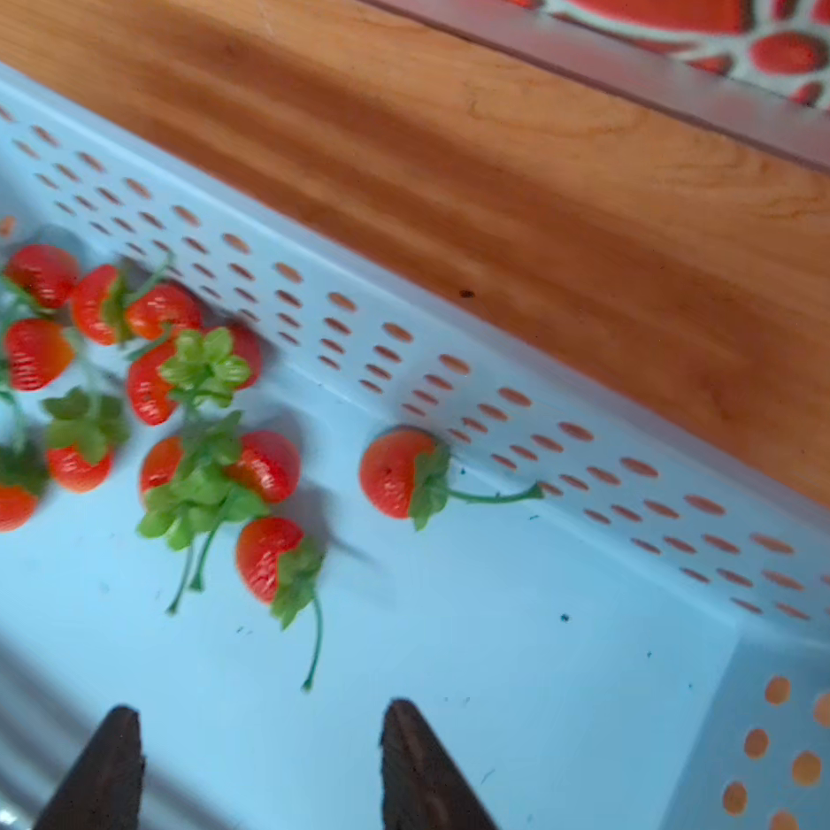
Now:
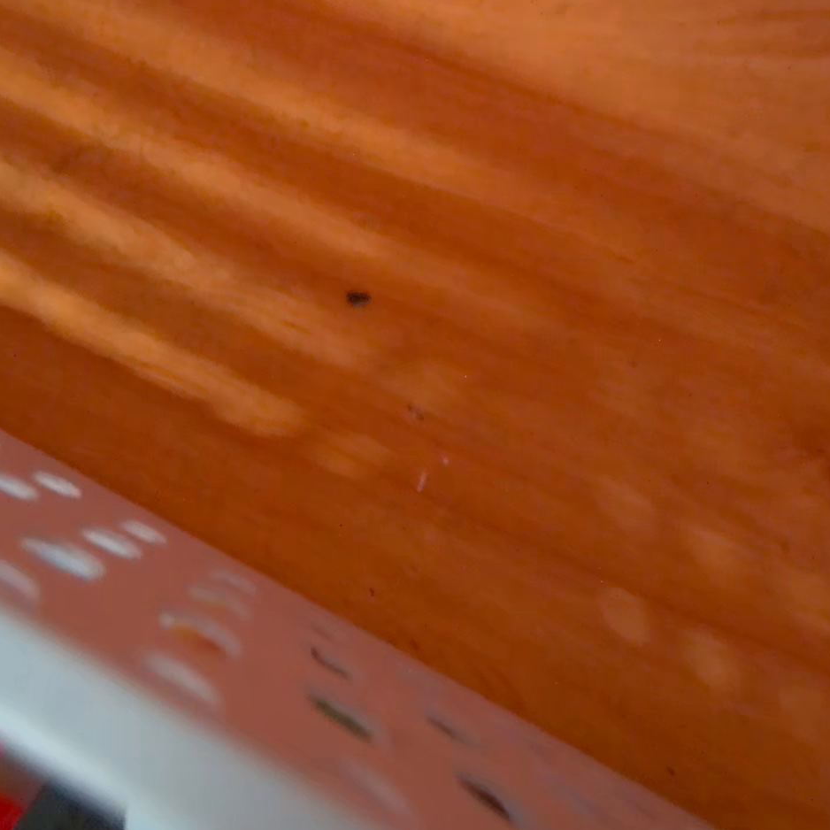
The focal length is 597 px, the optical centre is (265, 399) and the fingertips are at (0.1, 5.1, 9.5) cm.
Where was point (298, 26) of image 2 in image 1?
[437, 154]
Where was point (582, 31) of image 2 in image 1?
[588, 167]
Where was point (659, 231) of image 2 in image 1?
[627, 271]
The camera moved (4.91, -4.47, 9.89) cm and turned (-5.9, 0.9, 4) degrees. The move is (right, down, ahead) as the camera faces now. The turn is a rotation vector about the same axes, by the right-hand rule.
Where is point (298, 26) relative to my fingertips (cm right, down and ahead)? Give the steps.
In image 1: (437, 154)
Lens distortion: small
Without the rotation = (437, 154) rotated by (5.9, -0.9, -4) degrees = (415, 68)
Parallax in x = 415 − 298 = 117 px
Pixels from centre = 415 − 265 = 150 px
Depth = (focal length × move right − pixels from centre × move ahead) ÷ parallax = (597 × 4.91 − 150 × 9.89) ÷ 117 = (2931.27 − 1483.5) ÷ 117 = 1447.77 ÷ 117 = 12.4 cm
Right of the camera ≈ 0.7 cm
Down from the camera ≈ -7.2 cm
From the fingertips = (right, down, depth) − fingertips = (0.7, -7.2, 12.4) − (0.1, 5.1, 9.5) = (0.6, -12.3, 2.9) cm
Is that point where the fingertips would close? no
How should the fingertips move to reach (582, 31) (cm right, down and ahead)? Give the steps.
In image 1: (588, 167)
Lens distortion: small, but non-square pixels can throw off triangulation
Estimated depth ≈ 11.8 cm
Right of the camera ≈ 6.3 cm
Down from the camera ≈ -6.8 cm
From the fingertips = (right, down, depth) − fingertips = (6.3, -6.8, 11.8) − (0.1, 5.1, 9.5) = (6.2, -11.9, 2.3) cm
Is that point where the fingertips would close? no
